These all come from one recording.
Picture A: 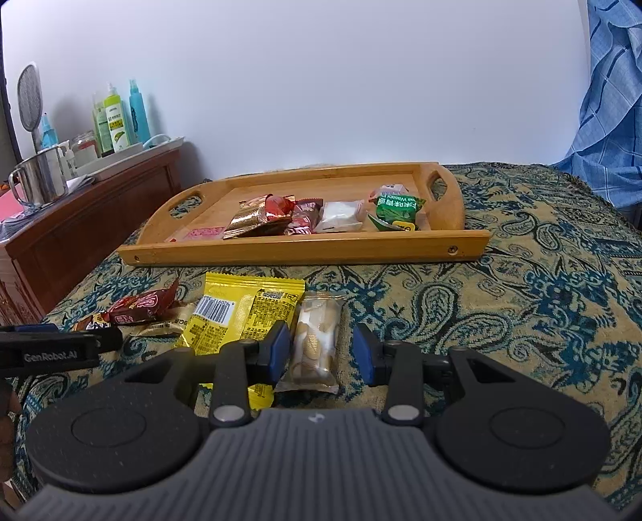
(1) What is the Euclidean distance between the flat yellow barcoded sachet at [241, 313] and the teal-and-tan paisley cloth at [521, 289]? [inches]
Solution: About 7.8 inches apart.
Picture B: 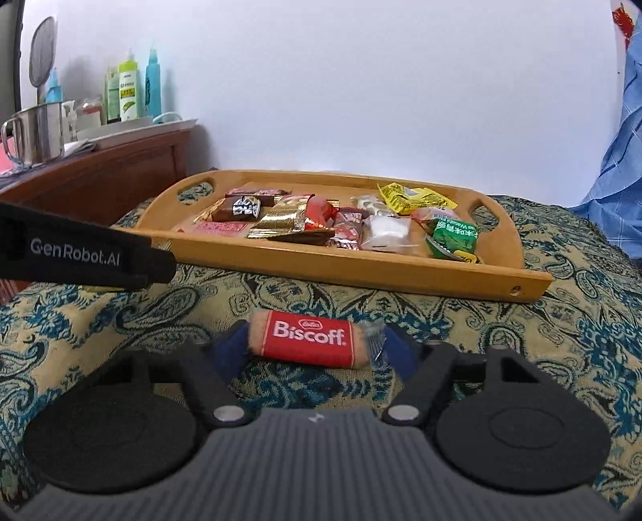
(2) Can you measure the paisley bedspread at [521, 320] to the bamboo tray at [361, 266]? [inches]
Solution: They're about 4.8 inches apart.
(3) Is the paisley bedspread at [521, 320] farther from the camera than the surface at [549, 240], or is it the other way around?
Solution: The surface at [549, 240] is farther.
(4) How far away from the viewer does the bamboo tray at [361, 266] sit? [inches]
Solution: 7.8 inches or so.
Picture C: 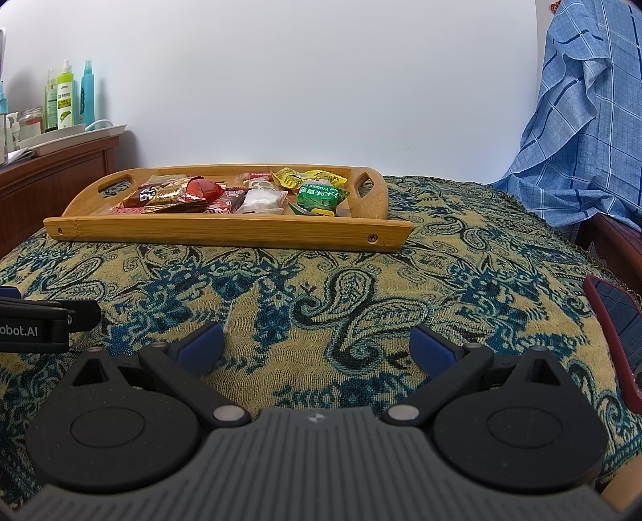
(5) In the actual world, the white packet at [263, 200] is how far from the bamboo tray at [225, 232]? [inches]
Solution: Approximately 2.1 inches.
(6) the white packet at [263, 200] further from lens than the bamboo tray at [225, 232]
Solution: yep
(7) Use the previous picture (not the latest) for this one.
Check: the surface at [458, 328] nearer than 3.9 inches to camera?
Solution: nope
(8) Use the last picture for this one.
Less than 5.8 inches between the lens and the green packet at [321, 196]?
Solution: nope
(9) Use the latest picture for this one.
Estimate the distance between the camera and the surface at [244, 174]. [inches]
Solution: The depth is 16.4 inches.
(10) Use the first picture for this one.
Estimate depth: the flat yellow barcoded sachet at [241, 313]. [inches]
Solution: Roughly 7.2 inches from the viewpoint.
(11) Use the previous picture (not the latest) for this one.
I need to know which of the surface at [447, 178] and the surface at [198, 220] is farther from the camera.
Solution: The surface at [447, 178].
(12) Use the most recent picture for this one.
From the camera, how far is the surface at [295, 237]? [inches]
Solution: About 9.1 inches from the camera.
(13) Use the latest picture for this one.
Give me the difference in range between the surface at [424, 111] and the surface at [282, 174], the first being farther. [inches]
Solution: by 8.2 inches
